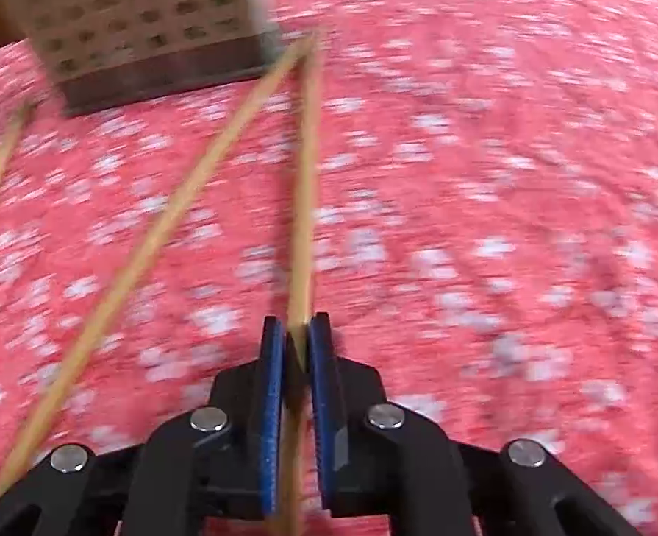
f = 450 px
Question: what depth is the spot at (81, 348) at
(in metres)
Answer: 0.136 metres

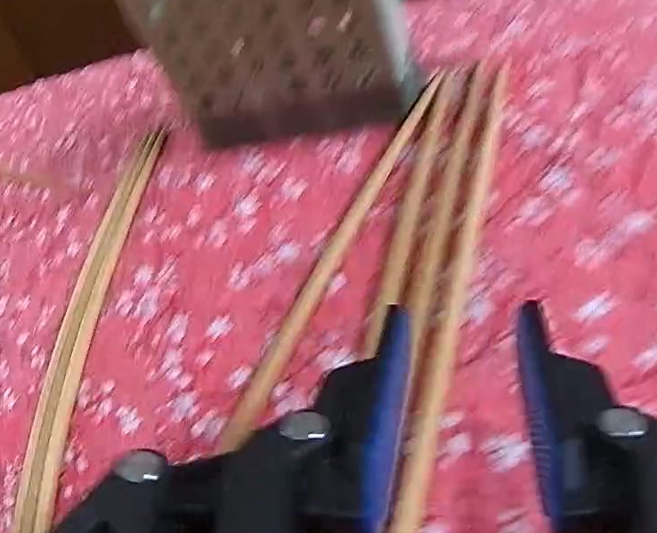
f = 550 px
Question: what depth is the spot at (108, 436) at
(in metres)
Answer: 0.210 metres

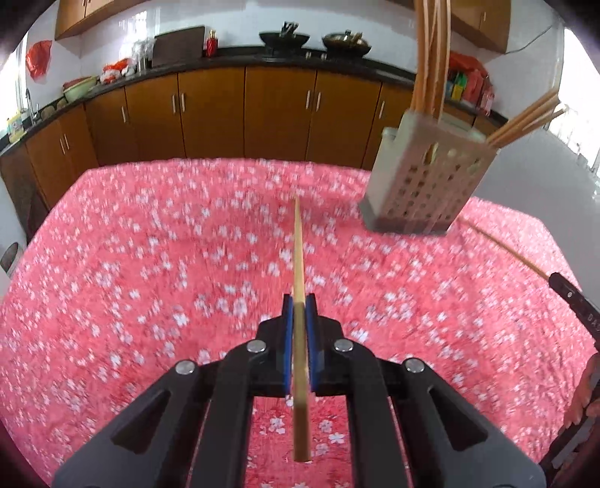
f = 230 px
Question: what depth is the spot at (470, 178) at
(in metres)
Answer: 0.200 metres

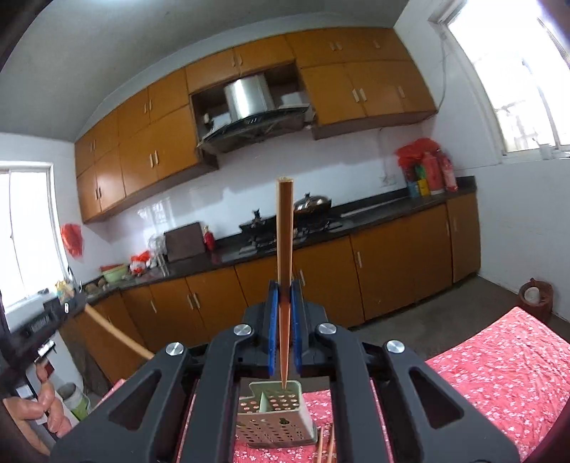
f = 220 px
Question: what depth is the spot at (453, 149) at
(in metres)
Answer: 1.354 metres

